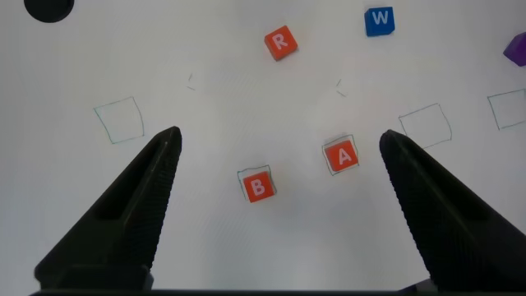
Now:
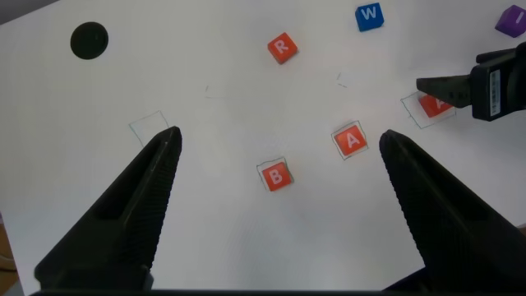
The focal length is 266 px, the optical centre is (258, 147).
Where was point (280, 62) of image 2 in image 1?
[277, 59]
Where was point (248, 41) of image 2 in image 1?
[243, 29]
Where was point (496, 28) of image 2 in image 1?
[504, 53]
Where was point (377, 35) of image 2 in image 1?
[384, 43]
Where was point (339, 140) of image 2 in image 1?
[329, 154]
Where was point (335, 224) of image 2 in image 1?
[315, 242]
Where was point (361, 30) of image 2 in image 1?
[368, 34]
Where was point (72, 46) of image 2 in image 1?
[27, 5]
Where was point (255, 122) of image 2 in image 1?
[241, 123]
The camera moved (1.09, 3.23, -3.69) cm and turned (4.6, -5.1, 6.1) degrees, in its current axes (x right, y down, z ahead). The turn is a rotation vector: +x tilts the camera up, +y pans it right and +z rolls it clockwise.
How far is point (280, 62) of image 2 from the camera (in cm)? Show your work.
Same point in image 1: (277, 59)
Lens distortion: small
Without the rotation = (277, 59) rotated by (-4.6, 5.1, -6.1) degrees = (292, 79)
Disparity in y = 79 − 62 = 17 px
Pixels from centre = 79 − 147 = -68 px
Depth = (focal length × move down − pixels from centre × move ahead) / disparity = (266 × 3.23 − (-68) × (-3.69)) / 17 = (859.18 − 250.92) / 17 = 608.26 / 17 = 35.8 cm
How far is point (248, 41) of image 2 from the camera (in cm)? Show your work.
Same point in image 1: (243, 29)
Lens distortion: small
Without the rotation = (243, 29) rotated by (-4.6, 5.1, -6.1) degrees = (256, 55)
Disparity in y = 55 − 41 = 14 px
Pixels from centre = 55 − 147 = -92 px
Depth = (focal length × move down − pixels from centre × move ahead) / disparity = (266 × 3.23 − (-92) × (-3.69)) / 14 = (859.18 − 339.48) / 14 = 519.7 / 14 = 37.1 cm
